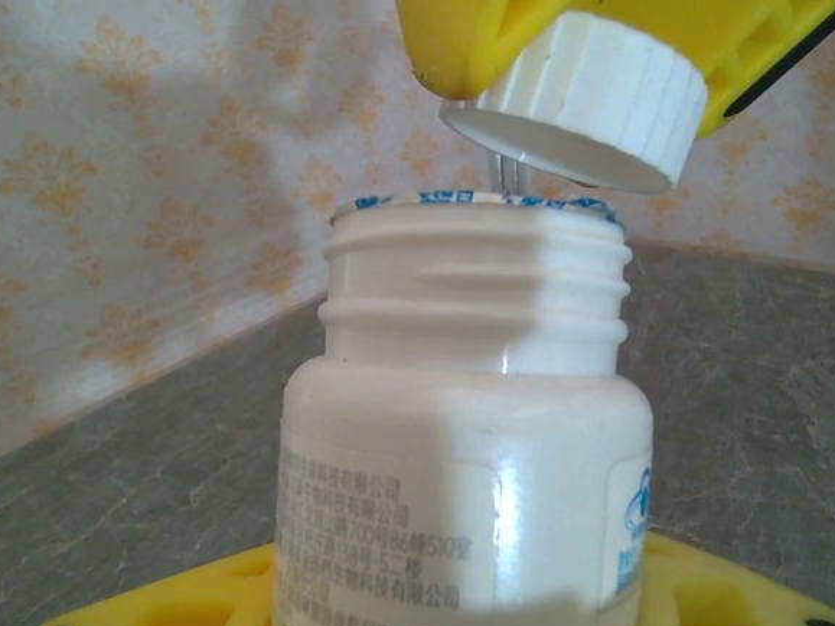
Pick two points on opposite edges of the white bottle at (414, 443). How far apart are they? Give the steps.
Actual size ≈ 4.0 cm
Endpoints: (280, 438), (651, 452)
Size in the image = √((651 − 280)² + (452 − 438)²) = 371 px
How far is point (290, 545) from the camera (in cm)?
6.0
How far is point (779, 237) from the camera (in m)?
0.567
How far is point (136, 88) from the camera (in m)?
0.406
